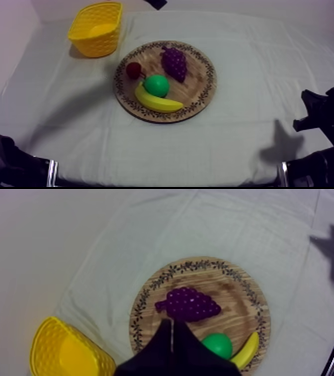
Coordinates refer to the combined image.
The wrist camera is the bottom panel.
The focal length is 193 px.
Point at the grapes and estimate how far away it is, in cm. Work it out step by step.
Position in the image: (188, 303)
Endpoints: (166, 296), (213, 316)
Size in pixels = √((213 − 166)² + (316 − 296)²) = 51 px
True size ≈ 10.9 cm
Depth = focal length × true size / size in pixels = 193 × 10.9 / 51 = 41.2 cm
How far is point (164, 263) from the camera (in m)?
0.483
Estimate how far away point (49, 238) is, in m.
0.431
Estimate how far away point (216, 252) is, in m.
0.455
